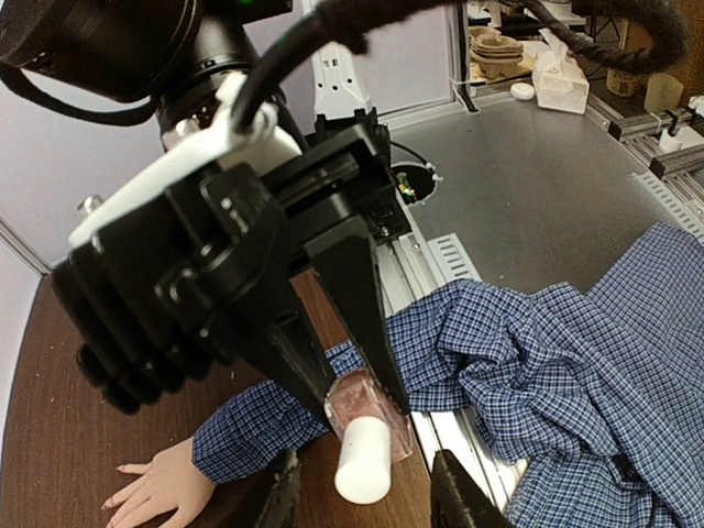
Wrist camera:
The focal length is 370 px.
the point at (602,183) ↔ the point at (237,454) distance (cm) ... 59.7
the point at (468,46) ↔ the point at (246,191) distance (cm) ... 67.7
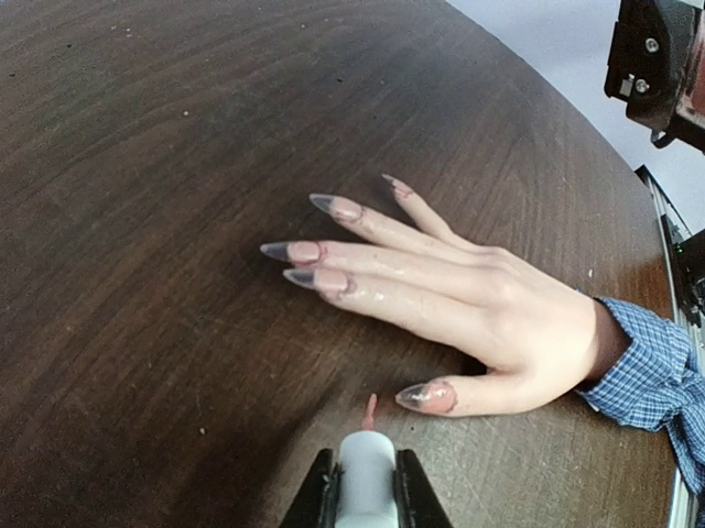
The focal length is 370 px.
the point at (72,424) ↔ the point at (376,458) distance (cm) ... 10.3
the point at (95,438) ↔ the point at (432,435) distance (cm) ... 13.3
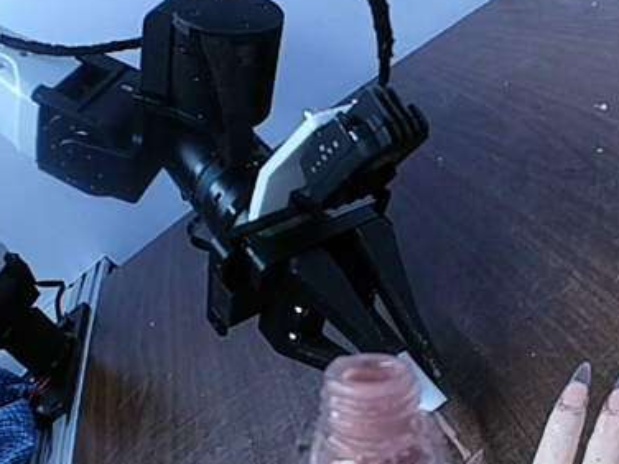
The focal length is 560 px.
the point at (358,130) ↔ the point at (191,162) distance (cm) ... 13.5
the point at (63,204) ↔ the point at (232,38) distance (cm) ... 57.7
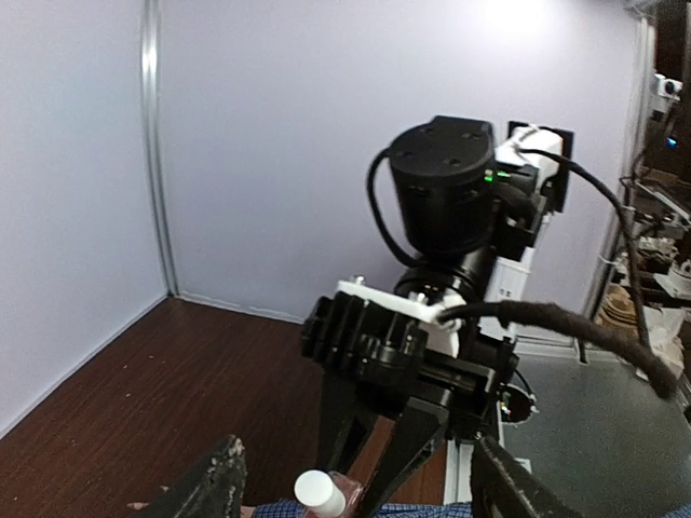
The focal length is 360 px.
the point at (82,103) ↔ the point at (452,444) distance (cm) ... 92.2
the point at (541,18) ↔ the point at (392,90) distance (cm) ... 31.2
